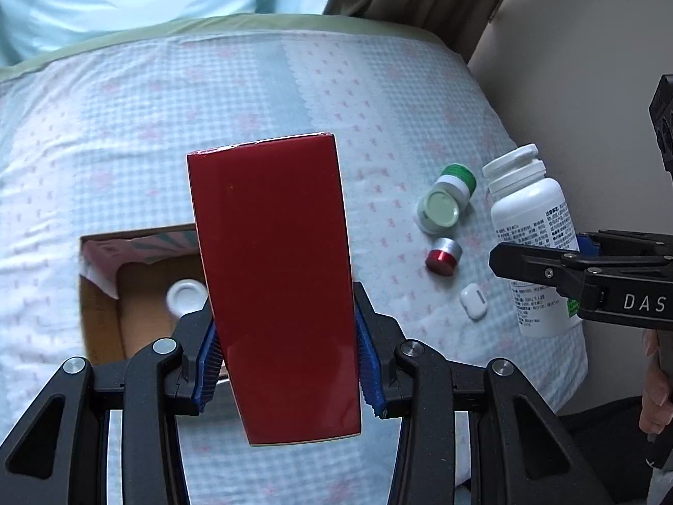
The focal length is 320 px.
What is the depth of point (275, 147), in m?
0.081
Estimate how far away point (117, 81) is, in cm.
52.6
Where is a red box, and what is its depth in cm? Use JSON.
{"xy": [275, 285], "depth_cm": 8.4}
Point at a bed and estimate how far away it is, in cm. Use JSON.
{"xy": [35, 183], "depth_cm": 42.3}
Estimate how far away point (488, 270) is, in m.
0.479
